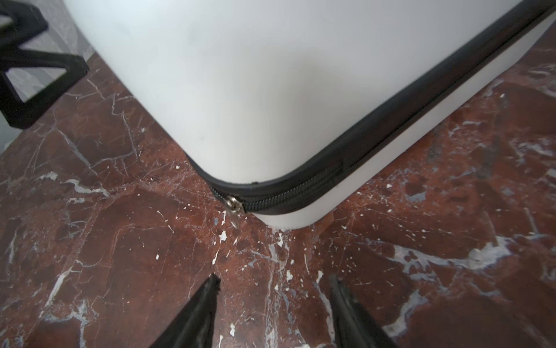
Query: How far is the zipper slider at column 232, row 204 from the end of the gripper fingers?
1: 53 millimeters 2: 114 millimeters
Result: 1: 53 millimeters
